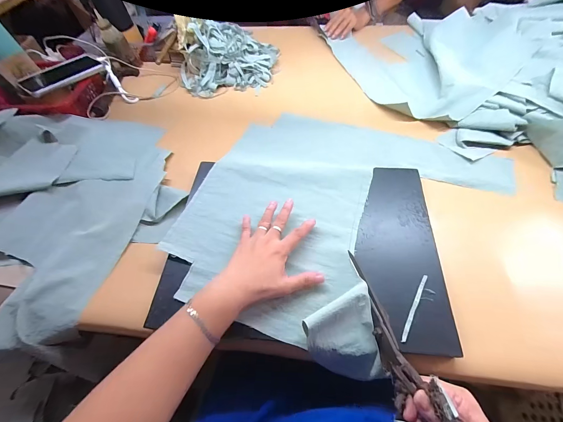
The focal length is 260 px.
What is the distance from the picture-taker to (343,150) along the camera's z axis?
0.52 m

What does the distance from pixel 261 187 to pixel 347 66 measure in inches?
18.16

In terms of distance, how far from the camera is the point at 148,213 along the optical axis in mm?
463

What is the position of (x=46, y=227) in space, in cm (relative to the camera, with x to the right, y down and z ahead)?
(-39.2, 2.6, 44.3)

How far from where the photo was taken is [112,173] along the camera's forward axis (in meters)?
0.50

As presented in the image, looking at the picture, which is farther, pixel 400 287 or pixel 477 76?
pixel 477 76

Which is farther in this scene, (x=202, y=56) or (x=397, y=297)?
(x=202, y=56)

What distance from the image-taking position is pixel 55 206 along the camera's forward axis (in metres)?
0.47

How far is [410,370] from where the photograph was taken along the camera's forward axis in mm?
274

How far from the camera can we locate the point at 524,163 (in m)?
0.48

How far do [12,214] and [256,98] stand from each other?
0.52m

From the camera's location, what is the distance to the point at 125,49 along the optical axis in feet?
2.16

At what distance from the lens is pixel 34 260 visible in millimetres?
413

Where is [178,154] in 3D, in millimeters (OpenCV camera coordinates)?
(-214, -120, 546)

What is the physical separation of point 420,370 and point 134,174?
0.56m

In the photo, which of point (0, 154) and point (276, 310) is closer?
point (276, 310)

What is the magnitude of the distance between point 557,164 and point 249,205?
56.7 cm

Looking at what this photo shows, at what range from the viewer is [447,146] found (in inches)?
20.00

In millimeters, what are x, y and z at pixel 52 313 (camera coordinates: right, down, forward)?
(-328, 146, 382)

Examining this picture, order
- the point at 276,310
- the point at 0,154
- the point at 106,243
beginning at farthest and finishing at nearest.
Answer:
the point at 0,154, the point at 106,243, the point at 276,310

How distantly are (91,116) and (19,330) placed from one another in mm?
452

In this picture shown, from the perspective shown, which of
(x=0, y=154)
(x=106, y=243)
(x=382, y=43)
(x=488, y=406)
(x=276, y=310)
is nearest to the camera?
(x=276, y=310)

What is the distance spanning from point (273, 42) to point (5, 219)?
0.74 metres
